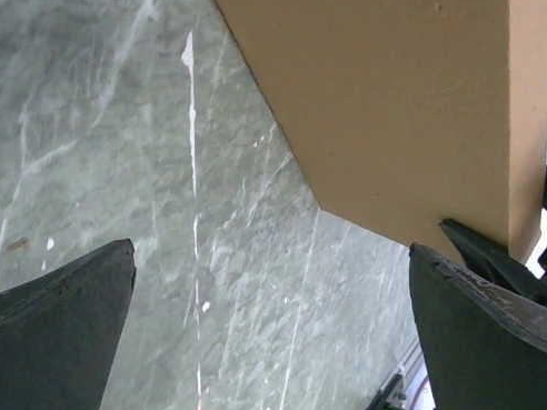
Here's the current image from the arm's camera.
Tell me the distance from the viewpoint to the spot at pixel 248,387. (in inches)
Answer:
Approx. 15.1 in.
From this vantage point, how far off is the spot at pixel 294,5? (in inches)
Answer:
Approx. 10.3 in.
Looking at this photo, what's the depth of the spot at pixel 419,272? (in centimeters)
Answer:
Approx. 13.5 cm.
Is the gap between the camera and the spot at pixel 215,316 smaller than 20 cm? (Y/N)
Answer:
N.
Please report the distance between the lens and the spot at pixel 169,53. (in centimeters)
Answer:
Approx. 27.5 cm.
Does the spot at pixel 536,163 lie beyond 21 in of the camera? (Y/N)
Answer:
N.
